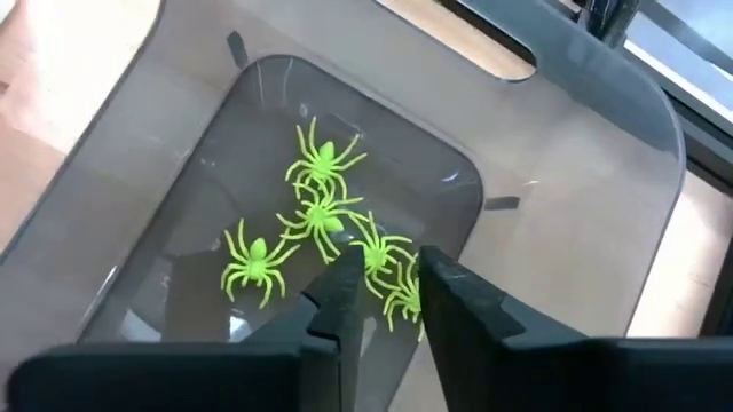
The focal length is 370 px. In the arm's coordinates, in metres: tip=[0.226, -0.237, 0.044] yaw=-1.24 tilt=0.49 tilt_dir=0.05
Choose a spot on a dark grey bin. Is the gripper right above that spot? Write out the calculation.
Dark grey bin: at (596, 195)
Spot straight below the gripper: (374, 261)
Offset right in the picture ≈ 0.113 m
Offset up in the picture ≈ 0.031 m
Picture right, in the arm's axes = (cos(yaw), sin(yaw)) = (cos(-1.24), sin(-1.24)) = (0.325, -0.946)
Picture up, in the arm's axes = (-sin(yaw), cos(yaw)) = (0.946, 0.325)
Move = offset right * picture right + offset up * picture up = 0.113 * (0.325, -0.946) + 0.031 * (0.946, 0.325) = (0.066, -0.097) m
New position = tip + move = (0.226, -0.237) + (0.066, -0.097) = (0.292, -0.334) m
Distance to move = sqrt(0.066^2 + (-0.097)^2) = 0.117 m
Lined up (within 0.02 m)? 0.117 >= 0.02, so no
